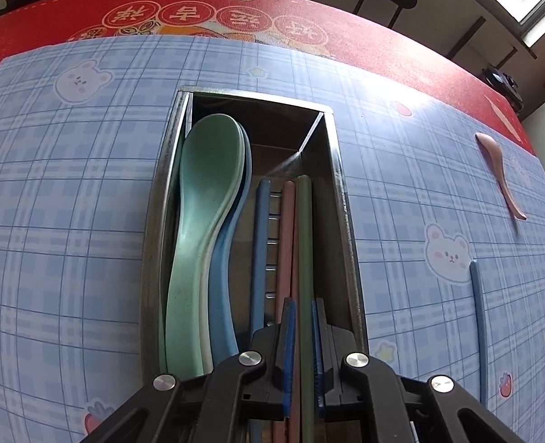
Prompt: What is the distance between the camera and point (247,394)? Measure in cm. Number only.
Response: 6.1

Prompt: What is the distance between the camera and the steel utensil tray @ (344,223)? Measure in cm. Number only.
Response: 13.3

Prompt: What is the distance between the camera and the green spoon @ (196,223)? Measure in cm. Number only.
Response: 13.1

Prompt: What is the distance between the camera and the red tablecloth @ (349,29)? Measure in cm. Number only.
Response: 32.9

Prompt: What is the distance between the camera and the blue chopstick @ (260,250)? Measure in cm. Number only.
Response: 15.4

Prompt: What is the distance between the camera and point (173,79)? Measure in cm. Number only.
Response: 19.9

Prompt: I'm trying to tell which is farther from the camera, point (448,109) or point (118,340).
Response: point (448,109)

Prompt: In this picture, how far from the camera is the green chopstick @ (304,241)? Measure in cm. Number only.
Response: 15.3

